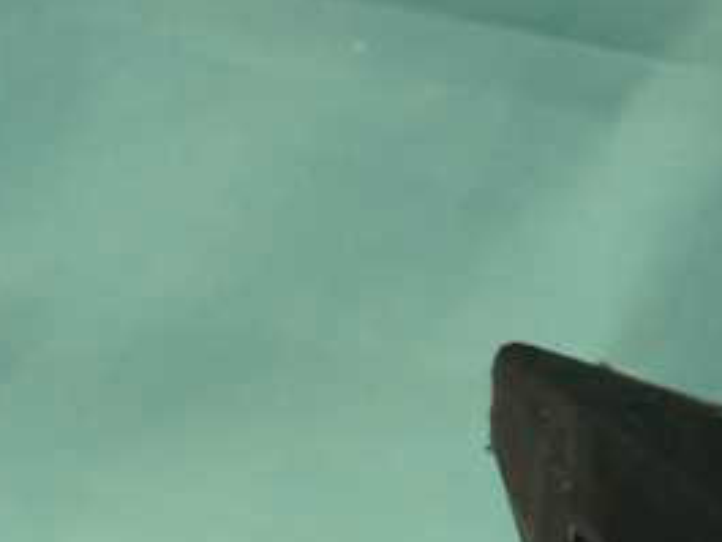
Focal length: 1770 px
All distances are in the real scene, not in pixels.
**Question:** Determine the distance from pixel (189, 521) to pixel (268, 186).
**Answer:** 8.1 cm

**Question:** Work out how far pixel (440, 246) is from the camera's viewpoint.
**Answer:** 37.3 cm

**Question:** Estimate, in the real 3D scene, the distance from pixel (58, 420) to pixel (538, 205).
**Answer:** 11.3 cm

**Question:** Camera-to-pixel (189, 521) range?
**Answer:** 39.5 cm

**Question:** What is the distance between pixel (246, 537) and pixel (1, 358), measured point to point?
**Answer:** 6.9 cm

**Question:** What's the distance to pixel (268, 186) from the camera position?
**Answer:** 36.7 cm

**Question:** i need the depth for pixel (538, 205)
**Answer:** 37.0 cm

